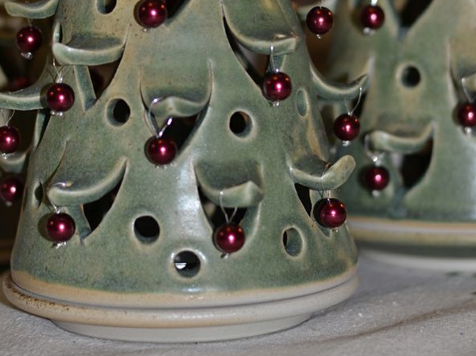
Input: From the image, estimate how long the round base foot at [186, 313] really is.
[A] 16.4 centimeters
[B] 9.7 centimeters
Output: B
